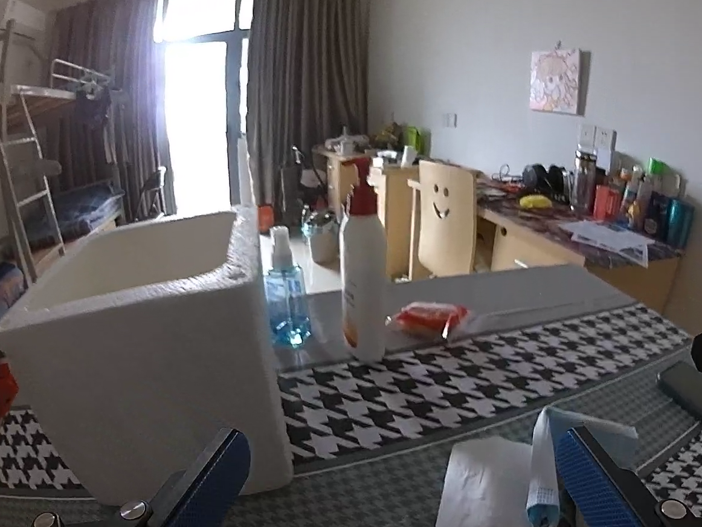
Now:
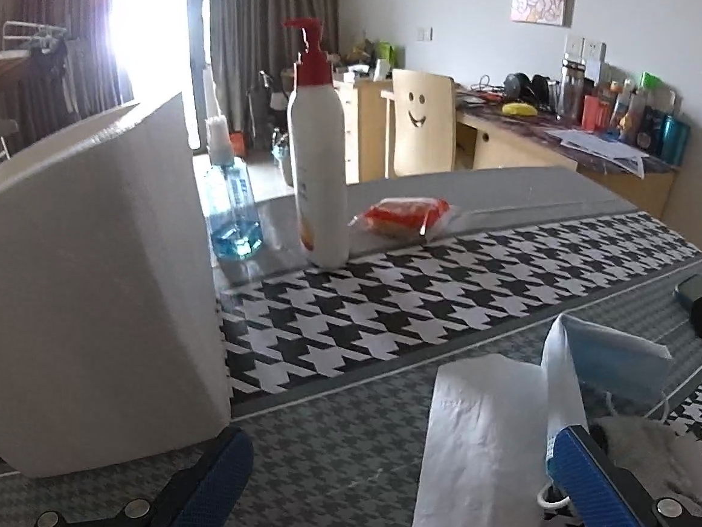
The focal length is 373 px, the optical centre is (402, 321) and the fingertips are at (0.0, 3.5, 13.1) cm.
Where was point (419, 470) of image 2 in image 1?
[436, 516]
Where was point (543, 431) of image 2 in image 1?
[526, 491]
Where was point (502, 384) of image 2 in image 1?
[500, 458]
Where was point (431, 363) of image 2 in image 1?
[447, 442]
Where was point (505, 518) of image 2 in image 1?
out of view
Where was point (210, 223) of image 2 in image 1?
[268, 315]
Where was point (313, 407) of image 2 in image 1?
[357, 470]
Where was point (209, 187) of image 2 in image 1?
[271, 286]
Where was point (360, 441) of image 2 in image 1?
[392, 496]
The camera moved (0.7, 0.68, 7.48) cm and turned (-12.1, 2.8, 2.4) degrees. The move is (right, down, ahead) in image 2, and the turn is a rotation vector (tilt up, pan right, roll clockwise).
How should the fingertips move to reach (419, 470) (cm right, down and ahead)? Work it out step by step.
In image 1: (436, 516)
Lens distortion: too large to triangulate
Depth ≈ 17.8 cm
Right of the camera ≈ 0.9 cm
Down from the camera ≈ 7.5 cm
From the fingertips = (right, down, depth) − fingertips = (0.9, 7.5, 17.8) − (0.0, 3.5, 13.1) = (0.9, 4.0, 4.7) cm
Between the fingers? no
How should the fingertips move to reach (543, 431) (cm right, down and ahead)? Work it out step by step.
In image 1: (526, 491)
Lens distortion: too large to triangulate
Depth ≈ 16.8 cm
Right of the camera ≈ 6.9 cm
Down from the camera ≈ 5.3 cm
From the fingertips = (right, down, depth) − fingertips = (6.9, 5.3, 16.8) − (0.0, 3.5, 13.1) = (6.9, 1.8, 3.7) cm
Between the fingers? no
